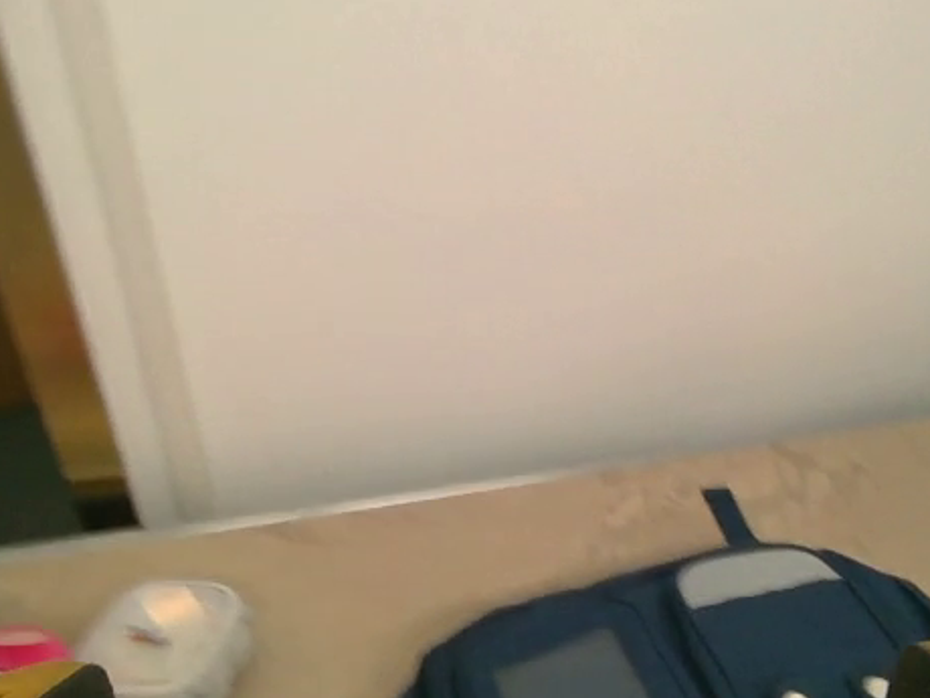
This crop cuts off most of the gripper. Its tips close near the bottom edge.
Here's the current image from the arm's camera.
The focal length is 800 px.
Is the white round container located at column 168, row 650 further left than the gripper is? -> Yes
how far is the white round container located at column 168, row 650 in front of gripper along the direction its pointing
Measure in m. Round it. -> About 0.28 metres along the axis.
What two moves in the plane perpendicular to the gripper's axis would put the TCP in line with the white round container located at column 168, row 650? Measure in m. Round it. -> Move the gripper 0.20 metres left and 0.27 metres down.
